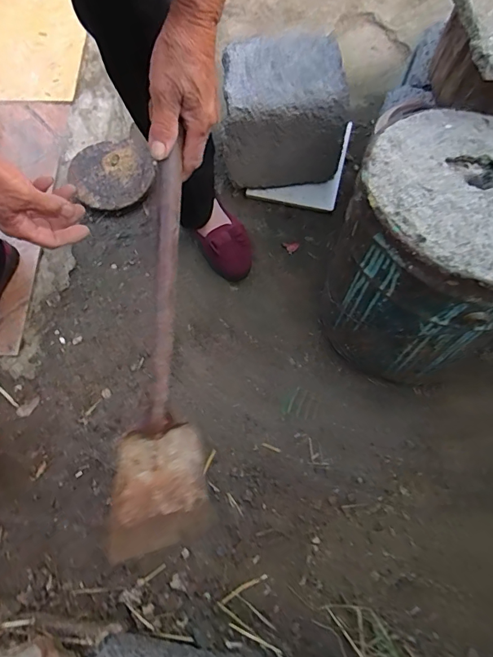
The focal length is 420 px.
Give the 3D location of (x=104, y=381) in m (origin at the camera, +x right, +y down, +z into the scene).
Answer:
(-0.254, 0.094, 0.751)

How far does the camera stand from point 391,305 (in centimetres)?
54.9

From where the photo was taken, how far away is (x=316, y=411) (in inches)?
28.79

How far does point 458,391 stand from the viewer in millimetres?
724

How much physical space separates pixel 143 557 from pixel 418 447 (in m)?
0.47

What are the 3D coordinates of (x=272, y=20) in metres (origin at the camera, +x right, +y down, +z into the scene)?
(0.064, -0.770, 1.051)

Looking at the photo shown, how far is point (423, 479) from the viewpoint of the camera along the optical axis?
0.68 m

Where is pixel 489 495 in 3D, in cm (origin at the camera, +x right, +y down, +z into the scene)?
(38.9, 26.8, 67.3)

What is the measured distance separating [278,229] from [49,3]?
84.5 cm

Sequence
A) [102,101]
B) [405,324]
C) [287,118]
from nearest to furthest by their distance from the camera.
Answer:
[405,324] → [287,118] → [102,101]

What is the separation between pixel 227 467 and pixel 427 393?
364 millimetres

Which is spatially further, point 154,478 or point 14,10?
point 14,10

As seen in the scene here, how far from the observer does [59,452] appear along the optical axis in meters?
0.70

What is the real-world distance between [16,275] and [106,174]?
0.899 ft

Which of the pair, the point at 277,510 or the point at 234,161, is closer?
the point at 277,510

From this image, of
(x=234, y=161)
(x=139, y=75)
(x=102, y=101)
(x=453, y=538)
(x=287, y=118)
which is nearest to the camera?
(x=139, y=75)

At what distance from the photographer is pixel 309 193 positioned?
0.86 meters

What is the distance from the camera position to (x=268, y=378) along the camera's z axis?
2.461ft

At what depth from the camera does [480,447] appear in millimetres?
702

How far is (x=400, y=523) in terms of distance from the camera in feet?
2.11

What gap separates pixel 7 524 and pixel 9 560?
53 mm

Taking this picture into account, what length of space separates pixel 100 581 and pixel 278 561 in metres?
0.27
